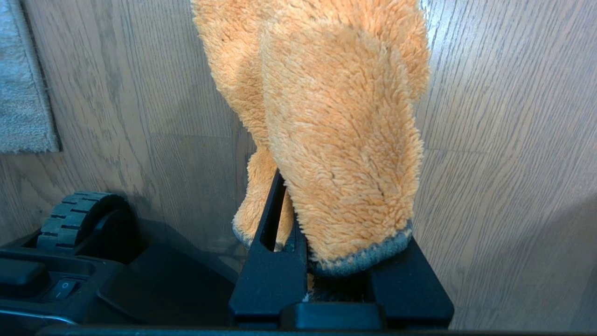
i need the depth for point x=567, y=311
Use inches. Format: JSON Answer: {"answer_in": 19.7}
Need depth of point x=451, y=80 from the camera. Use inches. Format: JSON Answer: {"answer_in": 14.9}
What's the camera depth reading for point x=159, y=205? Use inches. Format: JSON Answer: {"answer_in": 19.0}
